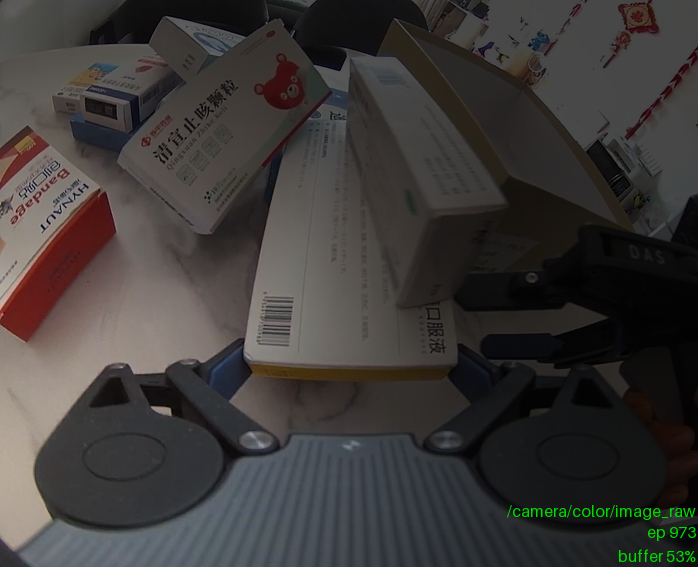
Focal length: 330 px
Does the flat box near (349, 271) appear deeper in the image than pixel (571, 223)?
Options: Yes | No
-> No
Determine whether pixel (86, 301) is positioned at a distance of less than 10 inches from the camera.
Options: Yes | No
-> Yes
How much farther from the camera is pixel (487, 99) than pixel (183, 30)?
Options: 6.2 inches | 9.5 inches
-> 9.5 inches
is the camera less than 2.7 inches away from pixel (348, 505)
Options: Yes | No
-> Yes
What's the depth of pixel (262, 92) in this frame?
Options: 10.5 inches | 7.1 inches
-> 7.1 inches
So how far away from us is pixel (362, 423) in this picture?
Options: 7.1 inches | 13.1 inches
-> 7.1 inches
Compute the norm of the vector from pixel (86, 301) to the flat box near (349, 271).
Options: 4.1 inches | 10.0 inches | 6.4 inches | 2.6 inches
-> 6.4 inches
